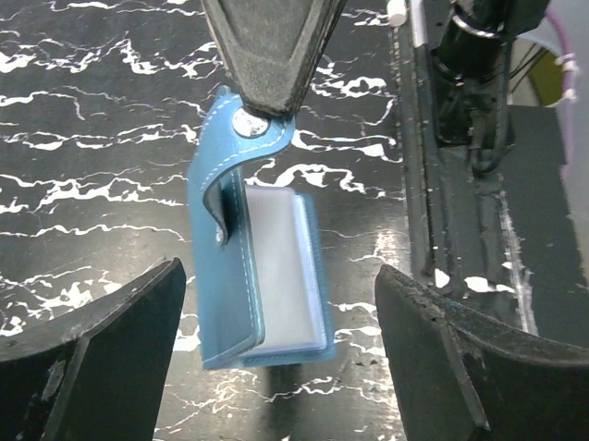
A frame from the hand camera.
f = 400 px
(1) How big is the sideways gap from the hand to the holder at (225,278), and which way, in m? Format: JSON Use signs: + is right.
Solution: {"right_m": -0.021}
